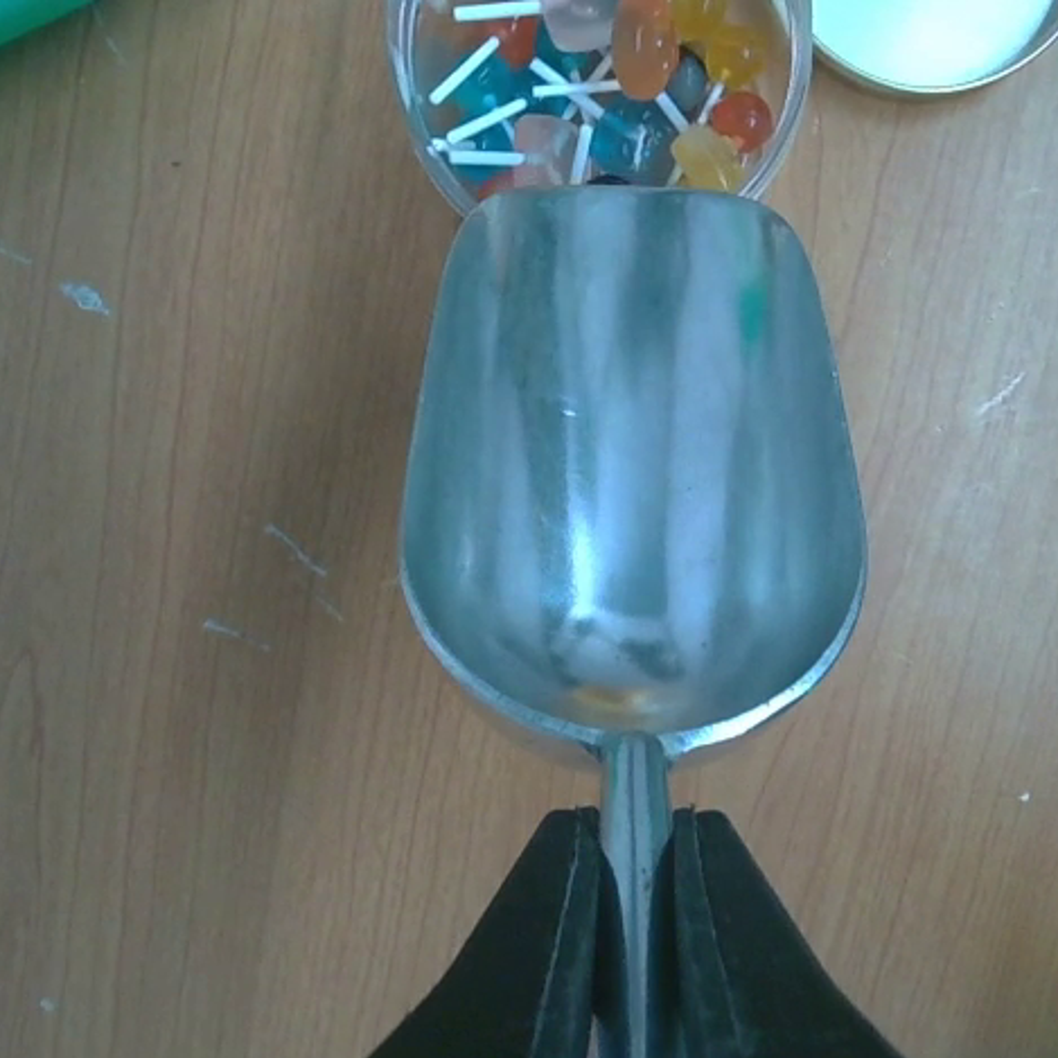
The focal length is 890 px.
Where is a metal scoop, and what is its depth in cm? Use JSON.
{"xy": [632, 551], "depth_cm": 10.6}
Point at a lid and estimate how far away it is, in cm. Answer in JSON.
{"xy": [903, 46], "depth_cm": 22.1}
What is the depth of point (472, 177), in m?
0.19
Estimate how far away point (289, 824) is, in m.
0.25
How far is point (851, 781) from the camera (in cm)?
25.0
